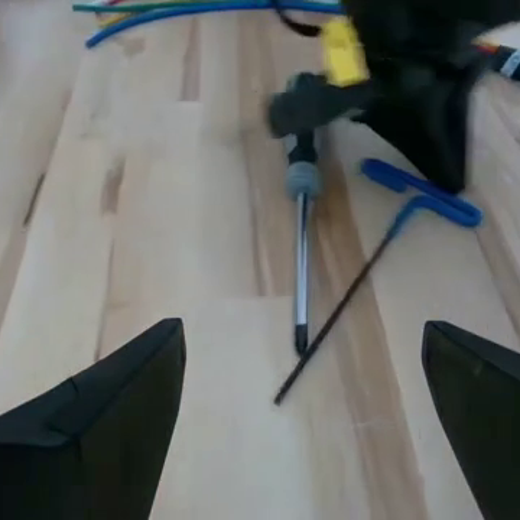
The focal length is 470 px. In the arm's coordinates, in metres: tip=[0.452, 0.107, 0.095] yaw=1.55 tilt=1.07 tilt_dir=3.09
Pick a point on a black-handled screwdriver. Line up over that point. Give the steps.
Black-handled screwdriver: pixel (299, 217)
Spot straight below the gripper: (274, 472)
Gap right in the picture ~ 0.014 m
Gap up in the picture ~ 0.134 m
Picture right, in the arm's axes = (cos(yaw), sin(yaw)) = (cos(1.55), sin(1.55)) = (0.021, 1.000)
Picture up, in the arm's axes = (-sin(yaw), cos(yaw)) = (-1.000, 0.021)
Move = gap right * picture right + gap up * picture up = 0.014 * (0.021, 1.000) + 0.134 * (-1.000, 0.021) = (-0.134, 0.017) m
Goal = tip + move = (0.452, 0.107) + (-0.134, 0.017) = (0.318, 0.124) m
Length of the move = sqrt((-0.134)**2 + 0.017**2) = 0.135 m
Lined up already (within 0.02 m)? 0.135 >= 0.02, so no
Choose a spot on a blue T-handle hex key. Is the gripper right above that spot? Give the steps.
Blue T-handle hex key: pixel (416, 195)
Spot straight below the gripper: (274, 472)
Gap right in the picture ~ 0.089 m
Gap up in the picture ~ 0.162 m
Picture right, in the arm's axes = (cos(yaw), sin(yaw)) = (cos(1.55), sin(1.55)) = (0.021, 1.000)
Picture up, in the arm's axes = (-sin(yaw), cos(yaw)) = (-1.000, 0.021)
Move = gap right * picture right + gap up * picture up = 0.089 * (0.021, 1.000) + 0.162 * (-1.000, 0.021) = (-0.160, 0.092) m
Goal = tip + move = (0.452, 0.107) + (-0.160, 0.092) = (0.292, 0.199) m
Length of the move = sqrt((-0.160)**2 + 0.092**2) = 0.185 m
Lined up (within 0.02 m)? 0.185 >= 0.02, so no
